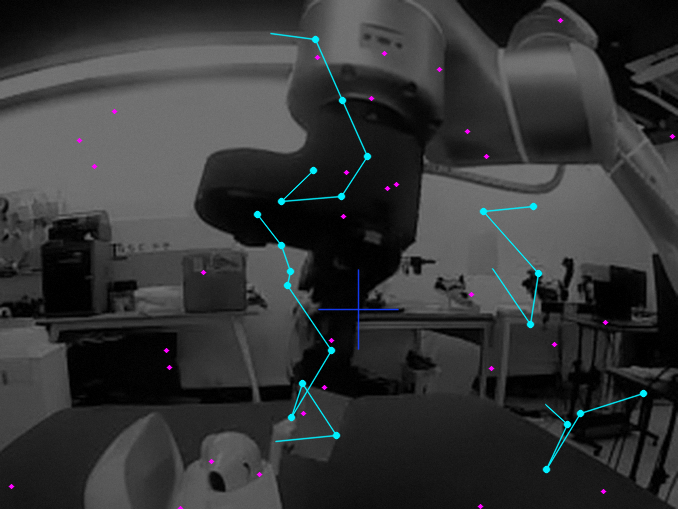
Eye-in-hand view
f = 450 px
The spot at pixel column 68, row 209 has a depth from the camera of 2.80 m.
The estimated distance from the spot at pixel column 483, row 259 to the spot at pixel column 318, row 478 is 2.73 m.
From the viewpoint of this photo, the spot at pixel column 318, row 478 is 0.38 m away.
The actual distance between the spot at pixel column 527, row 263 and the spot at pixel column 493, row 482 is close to 3.31 m.
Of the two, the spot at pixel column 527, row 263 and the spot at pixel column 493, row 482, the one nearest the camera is the spot at pixel column 493, row 482.
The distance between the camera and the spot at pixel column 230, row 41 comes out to 2.62 m.
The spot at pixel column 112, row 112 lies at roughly 2.95 m from the camera.
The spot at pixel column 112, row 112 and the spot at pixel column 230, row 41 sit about 1.09 m from each other.
